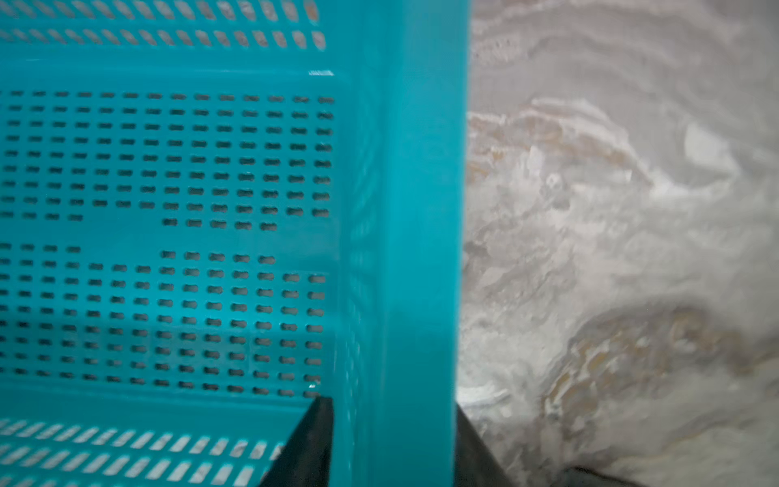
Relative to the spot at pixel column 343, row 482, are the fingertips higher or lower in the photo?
Higher.
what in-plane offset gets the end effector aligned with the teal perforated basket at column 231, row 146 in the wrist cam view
8.2 centimeters to the left and 6.7 centimeters up.
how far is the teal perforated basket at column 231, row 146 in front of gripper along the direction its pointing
9.1 centimeters.
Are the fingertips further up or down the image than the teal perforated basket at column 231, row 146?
Down.
